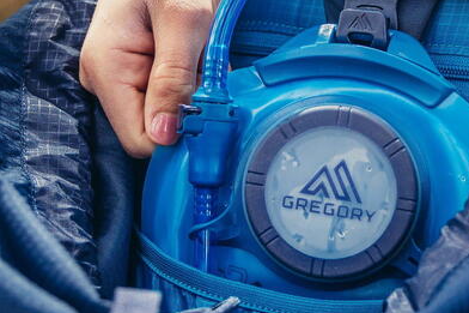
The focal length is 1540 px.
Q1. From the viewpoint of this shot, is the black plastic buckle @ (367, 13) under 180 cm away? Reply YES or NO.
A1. YES

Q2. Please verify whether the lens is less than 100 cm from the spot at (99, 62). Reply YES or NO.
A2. YES

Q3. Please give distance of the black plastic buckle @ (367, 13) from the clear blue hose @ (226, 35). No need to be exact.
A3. around 8 cm

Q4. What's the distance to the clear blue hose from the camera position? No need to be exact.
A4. around 83 cm

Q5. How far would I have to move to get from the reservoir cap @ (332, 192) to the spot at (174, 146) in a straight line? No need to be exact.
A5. around 10 cm

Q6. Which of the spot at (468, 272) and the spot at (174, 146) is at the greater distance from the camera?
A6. the spot at (174, 146)

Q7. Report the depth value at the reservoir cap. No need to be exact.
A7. around 79 cm

